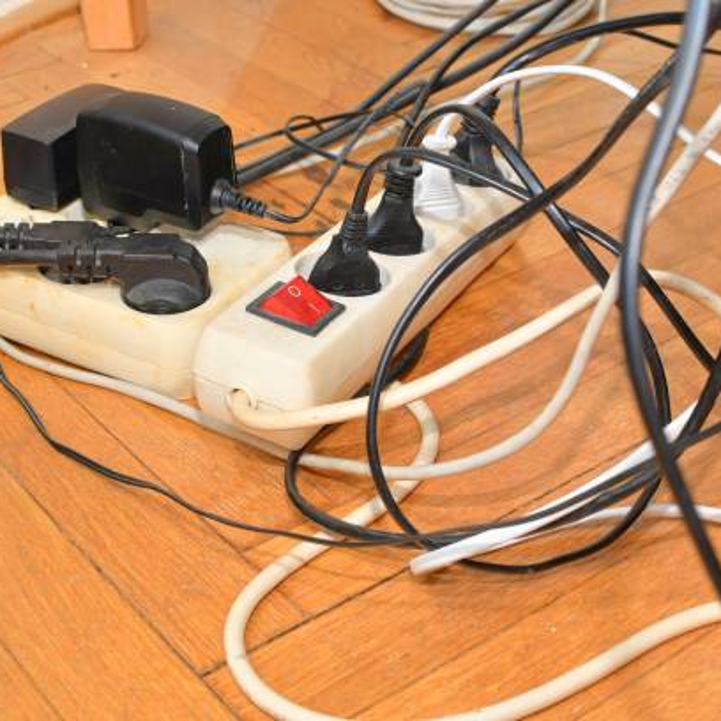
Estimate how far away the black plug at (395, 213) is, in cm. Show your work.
Opposite edges: (397, 158), (397, 256)
True span ~ 4.6 cm
Span in pixels = 256 - 158 = 98 px
Focal length ~ 2610 px
Depth = focal length * true span / span in pixels = 2610 * 4.6 / 98 = 122.5 cm
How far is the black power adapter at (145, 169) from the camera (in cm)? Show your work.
Opposite edges: (76, 160), (234, 160)
True span ~ 7.5 cm
Span in pixels = 234 - 76 = 158 px
Depth = focal length * true span / span in pixels = 2610 * 7.5 / 158 = 123.9 cm
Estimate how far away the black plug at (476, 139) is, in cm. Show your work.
Opposite edges: (476, 102), (479, 186)
True span ~ 4.1 cm
Span in pixels = sqrt((479 - 476)**2 + (186 - 102)**2) = 84 px
Depth = focal length * true span / span in pixels = 2610 * 4.1 / 84 = 127.4 cm
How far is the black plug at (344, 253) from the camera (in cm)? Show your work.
Opposite edges: (351, 210), (351, 297)
True span ~ 4.0 cm
Span in pixels = 297 - 210 = 87 px
Depth = focal length * true span / span in pixels = 2610 * 4.0 / 87 = 120.0 cm
